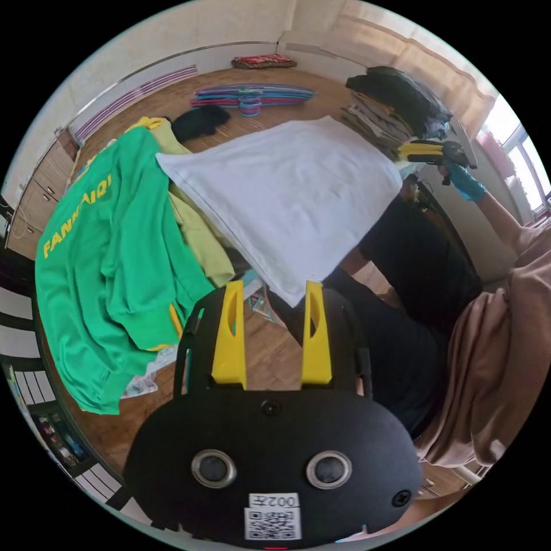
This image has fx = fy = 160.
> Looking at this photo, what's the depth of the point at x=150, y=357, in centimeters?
20.0 cm
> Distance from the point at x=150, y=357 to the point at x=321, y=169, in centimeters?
50.4 cm
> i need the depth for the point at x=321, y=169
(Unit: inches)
12.2 in
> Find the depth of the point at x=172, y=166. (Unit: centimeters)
22.4 cm
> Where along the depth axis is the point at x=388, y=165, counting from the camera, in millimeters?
377 mm
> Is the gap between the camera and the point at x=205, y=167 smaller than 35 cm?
yes
